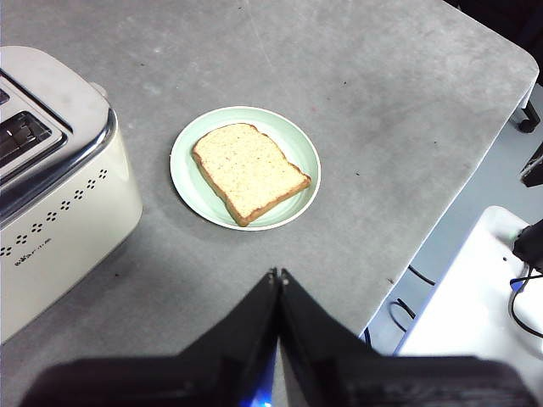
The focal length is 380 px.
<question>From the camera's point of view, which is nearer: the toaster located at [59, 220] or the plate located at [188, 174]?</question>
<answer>the toaster</answer>
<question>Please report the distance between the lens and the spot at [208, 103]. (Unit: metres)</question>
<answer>roughly 0.587m</answer>
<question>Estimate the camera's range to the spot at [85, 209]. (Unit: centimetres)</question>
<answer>roughly 34.7cm</answer>
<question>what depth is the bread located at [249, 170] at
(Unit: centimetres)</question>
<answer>roughly 52.1cm</answer>
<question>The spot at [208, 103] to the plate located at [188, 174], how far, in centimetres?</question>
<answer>roughly 13.2cm</answer>
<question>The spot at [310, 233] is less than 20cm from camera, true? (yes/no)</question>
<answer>no</answer>
